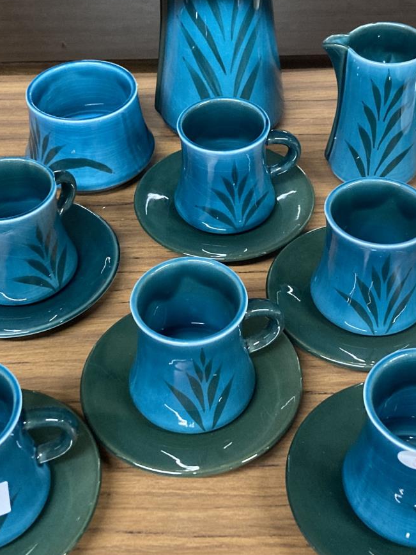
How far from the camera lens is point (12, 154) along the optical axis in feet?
2.77

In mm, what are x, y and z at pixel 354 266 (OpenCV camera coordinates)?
(106, -8, 606)

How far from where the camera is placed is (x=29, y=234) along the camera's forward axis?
2.06 ft

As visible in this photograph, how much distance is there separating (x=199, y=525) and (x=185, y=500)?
20mm

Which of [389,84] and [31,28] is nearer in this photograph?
[389,84]

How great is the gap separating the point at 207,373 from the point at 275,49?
37cm

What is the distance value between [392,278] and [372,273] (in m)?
0.02

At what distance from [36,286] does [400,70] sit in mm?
350

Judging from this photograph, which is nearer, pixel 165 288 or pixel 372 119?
pixel 165 288

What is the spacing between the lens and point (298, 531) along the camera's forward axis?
551 millimetres

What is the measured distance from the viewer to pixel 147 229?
2.37 ft

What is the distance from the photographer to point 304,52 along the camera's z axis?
1.47 metres

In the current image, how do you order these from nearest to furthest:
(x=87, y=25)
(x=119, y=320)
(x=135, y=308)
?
(x=135, y=308) → (x=119, y=320) → (x=87, y=25)

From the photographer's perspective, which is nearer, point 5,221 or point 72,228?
point 5,221

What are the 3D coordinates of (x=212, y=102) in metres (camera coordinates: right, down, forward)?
(0.00, -0.15, 0.71)

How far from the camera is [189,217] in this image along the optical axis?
720 millimetres

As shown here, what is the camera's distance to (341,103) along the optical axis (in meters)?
0.75

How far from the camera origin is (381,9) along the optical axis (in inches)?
60.8

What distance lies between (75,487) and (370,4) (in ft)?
4.15

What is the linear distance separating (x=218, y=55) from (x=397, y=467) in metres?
0.42

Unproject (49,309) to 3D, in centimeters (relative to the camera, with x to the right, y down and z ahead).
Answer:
(-13, 3, 67)

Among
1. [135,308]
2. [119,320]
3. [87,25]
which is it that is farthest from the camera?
[87,25]

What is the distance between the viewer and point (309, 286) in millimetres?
669
